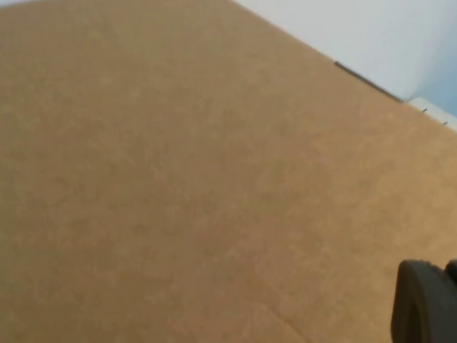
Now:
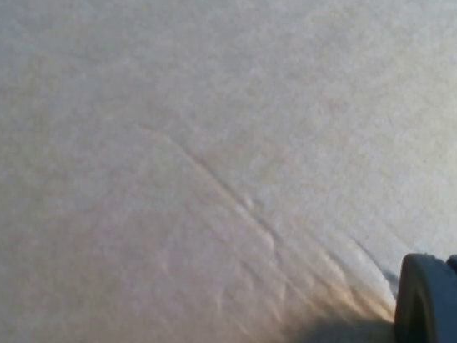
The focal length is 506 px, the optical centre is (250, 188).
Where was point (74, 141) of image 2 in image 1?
[199, 313]
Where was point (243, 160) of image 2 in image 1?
[321, 320]
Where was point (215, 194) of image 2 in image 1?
out of view
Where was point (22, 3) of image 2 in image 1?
[161, 218]
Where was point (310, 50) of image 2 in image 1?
[367, 229]
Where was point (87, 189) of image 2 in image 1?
out of view
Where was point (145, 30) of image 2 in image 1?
[243, 227]
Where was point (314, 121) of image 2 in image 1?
[375, 285]
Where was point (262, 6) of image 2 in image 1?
[327, 199]
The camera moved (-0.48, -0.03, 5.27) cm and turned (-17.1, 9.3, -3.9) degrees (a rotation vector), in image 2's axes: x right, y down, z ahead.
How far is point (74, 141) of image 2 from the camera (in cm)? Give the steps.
Match in image 1: (199, 313)
Lens distortion: small
With the camera's turn undone = (199, 313) rotated by (17.1, -9.3, 3.9) degrees = (113, 154)
Disparity in x = 113 − 74 = 39 px
Pixels from centre = 113 − 250 = -137 px
Depth = (focal length × move right − pixels from centre × move ahead) / disparity = (506 × (-0.48) − (-137) × 5.27) / 39 = (-242.88 − (-721.99)) / 39 = 479.11 / 39 = 12.3 cm
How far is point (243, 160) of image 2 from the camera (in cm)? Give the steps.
Match in image 1: (321, 320)
Lens distortion: small
With the camera's turn undone = (321, 320) rotated by (17.1, -9.3, 3.9) degrees = (233, 167)
Disparity in x = 233 − 243 = -10 px
Pixels from centre = 233 − 250 = -17 px
Depth = (focal length × move right − pixels from centre × move ahead) / disparity = (506 × (-0.48) − (-17) × 5.27) / (-10) = (-242.88 − (-89.59)) / (-10) = -153.29 / (-10) = 15.3 cm
